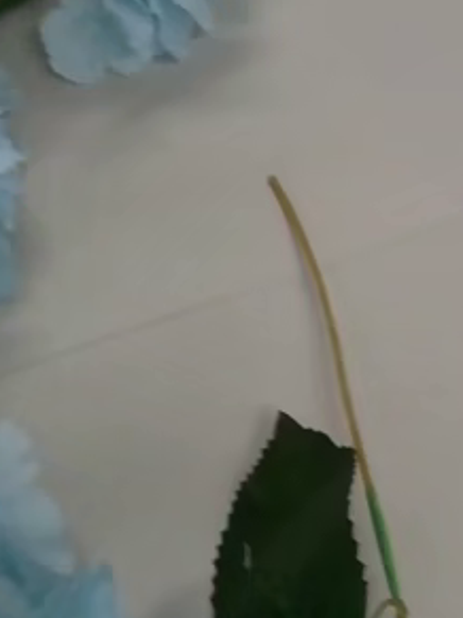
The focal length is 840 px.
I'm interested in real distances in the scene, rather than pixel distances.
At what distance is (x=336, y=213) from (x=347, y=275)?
0.031 metres

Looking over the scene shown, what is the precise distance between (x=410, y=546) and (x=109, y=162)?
0.716ft

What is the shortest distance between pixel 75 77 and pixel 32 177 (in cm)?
5.4

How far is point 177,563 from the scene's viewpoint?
330 mm

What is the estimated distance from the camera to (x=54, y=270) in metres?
0.372

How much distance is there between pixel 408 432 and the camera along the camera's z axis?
1.186 feet

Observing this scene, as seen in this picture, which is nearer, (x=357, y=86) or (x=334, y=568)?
(x=334, y=568)

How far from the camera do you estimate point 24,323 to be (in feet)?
1.187

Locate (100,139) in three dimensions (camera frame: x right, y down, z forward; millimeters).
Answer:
(-61, -77, 399)

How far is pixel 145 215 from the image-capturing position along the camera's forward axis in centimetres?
38.7

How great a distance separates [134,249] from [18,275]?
0.053 m

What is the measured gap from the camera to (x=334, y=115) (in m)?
0.417

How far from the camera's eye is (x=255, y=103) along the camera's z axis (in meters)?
0.415

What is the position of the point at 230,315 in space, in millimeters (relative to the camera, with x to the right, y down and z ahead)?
(-1, 4, 373)

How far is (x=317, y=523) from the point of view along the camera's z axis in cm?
29.6

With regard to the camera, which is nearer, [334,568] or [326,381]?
[334,568]

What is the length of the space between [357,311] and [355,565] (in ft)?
0.445

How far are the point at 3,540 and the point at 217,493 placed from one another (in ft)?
0.318

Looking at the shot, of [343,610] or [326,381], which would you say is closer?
[343,610]

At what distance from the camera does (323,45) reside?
0.431 m

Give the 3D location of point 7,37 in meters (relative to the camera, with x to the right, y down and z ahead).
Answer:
(-0.107, -0.128, 0.414)
